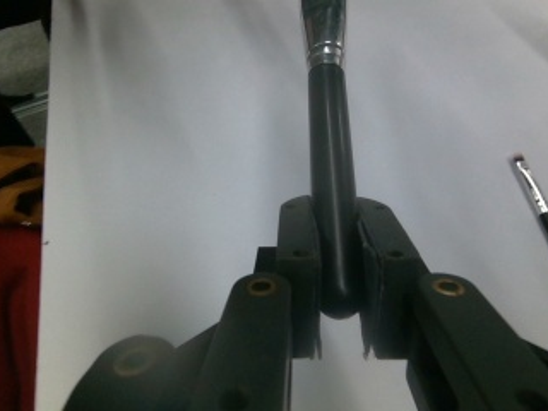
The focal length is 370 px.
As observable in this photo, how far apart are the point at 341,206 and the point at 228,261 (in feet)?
0.345

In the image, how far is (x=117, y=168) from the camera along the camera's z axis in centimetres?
21.9

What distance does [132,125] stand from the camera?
23.5 centimetres

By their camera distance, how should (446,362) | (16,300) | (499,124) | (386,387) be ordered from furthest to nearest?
(16,300) > (499,124) > (386,387) > (446,362)

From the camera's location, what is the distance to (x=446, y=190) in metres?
0.182

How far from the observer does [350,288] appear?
7.9cm

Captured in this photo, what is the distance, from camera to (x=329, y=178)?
0.087 m

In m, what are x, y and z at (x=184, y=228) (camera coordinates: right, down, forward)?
(-0.045, 0.012, 0.193)

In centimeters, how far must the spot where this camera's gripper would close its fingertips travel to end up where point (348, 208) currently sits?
2.5

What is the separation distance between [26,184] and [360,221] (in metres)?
0.279

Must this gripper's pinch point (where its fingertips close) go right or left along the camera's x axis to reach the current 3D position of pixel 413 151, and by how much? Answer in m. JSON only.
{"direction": "right", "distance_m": 0.059}

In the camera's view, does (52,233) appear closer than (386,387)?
No

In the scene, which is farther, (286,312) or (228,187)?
(228,187)

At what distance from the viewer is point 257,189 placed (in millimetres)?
199

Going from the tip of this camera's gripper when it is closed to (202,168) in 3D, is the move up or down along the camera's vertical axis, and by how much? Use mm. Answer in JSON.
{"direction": "up", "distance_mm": 27}

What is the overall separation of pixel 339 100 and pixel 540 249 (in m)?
0.133

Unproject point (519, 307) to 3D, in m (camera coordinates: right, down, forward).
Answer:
(0.104, 0.043, 0.150)

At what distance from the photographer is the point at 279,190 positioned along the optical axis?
0.197m

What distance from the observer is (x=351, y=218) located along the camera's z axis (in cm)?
8.7

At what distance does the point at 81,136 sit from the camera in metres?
0.236

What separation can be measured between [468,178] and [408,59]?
0.310 ft

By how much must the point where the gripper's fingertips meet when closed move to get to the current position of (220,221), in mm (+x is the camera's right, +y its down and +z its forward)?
(-44, 2, 81)

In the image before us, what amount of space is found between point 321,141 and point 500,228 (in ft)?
0.416

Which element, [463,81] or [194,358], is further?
[463,81]

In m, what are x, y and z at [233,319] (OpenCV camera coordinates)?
(-0.006, 0.018, 0.060)

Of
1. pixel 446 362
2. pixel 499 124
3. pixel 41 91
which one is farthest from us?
pixel 41 91
